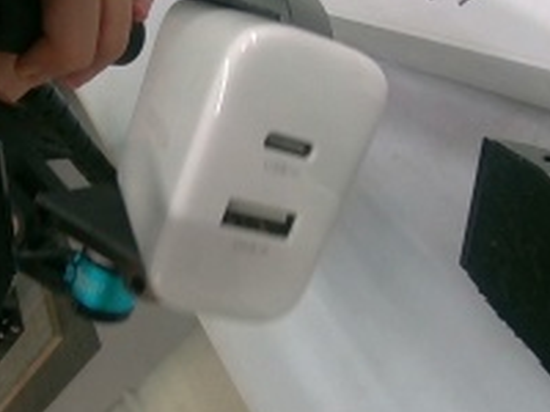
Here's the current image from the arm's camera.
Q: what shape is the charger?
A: Rectangular block with rounded corners
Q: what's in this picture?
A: A close-up of a white charger with two USB ports, with part of a hand at the upper left.
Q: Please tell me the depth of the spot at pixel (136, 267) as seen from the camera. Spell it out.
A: eleven centimetres
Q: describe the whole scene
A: A glossy white charger with two ports on its face fills the middle of the view, in front of a pale surface. A hand and some black equipment with a bright teal part are on the left. A dark, boxy object is at the right edge.
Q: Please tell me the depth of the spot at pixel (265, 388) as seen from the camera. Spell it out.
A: twenty-two centimetres
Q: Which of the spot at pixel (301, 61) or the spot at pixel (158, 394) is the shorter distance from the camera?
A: the spot at pixel (301, 61)
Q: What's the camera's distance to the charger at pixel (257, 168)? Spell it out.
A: nine centimetres
